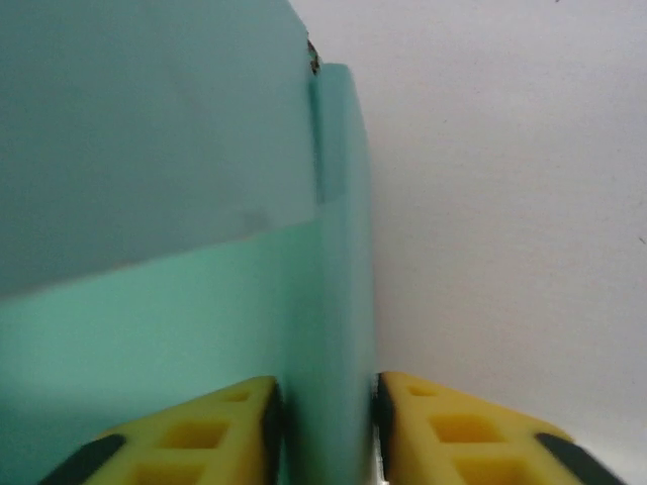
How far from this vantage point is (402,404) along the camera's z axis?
73 millimetres

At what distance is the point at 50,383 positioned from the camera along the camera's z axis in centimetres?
13.7

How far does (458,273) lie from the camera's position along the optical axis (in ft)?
0.347

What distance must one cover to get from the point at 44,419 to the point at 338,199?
14.0 cm

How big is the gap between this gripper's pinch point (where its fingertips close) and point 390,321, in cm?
2.8

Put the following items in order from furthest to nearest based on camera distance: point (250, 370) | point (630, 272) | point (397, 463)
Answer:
1. point (250, 370)
2. point (630, 272)
3. point (397, 463)

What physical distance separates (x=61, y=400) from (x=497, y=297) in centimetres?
14.7

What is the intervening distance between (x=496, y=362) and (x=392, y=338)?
1.10 inches

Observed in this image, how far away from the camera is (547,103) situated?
98 mm

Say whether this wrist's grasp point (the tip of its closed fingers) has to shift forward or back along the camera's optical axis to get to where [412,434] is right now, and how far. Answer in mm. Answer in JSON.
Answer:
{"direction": "back", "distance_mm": 31}

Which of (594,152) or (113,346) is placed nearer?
(594,152)

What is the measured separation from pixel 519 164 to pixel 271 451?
9.0cm

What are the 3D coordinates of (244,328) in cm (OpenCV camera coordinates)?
(-2.4, 2.6, 11.6)

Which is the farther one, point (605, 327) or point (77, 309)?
point (77, 309)

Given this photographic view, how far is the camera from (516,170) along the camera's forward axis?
0.331ft

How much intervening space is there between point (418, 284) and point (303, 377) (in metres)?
0.045

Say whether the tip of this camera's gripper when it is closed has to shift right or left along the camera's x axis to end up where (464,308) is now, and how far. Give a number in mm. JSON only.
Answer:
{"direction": "right", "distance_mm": 36}

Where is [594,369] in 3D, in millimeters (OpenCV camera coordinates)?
(68, 32, 98)

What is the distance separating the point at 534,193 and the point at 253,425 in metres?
0.085

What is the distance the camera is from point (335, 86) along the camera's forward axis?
0.251ft

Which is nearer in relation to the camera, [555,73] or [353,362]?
[353,362]

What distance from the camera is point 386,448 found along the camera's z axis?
0.261ft

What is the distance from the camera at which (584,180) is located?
0.097m

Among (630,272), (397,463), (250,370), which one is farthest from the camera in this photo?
(250,370)

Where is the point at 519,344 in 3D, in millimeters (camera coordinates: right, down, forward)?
(51, 27, 103)

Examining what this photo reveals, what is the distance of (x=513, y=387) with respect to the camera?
10.4 cm

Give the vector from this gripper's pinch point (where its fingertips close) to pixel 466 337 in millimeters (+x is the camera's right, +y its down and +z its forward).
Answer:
(37, -10, 12)
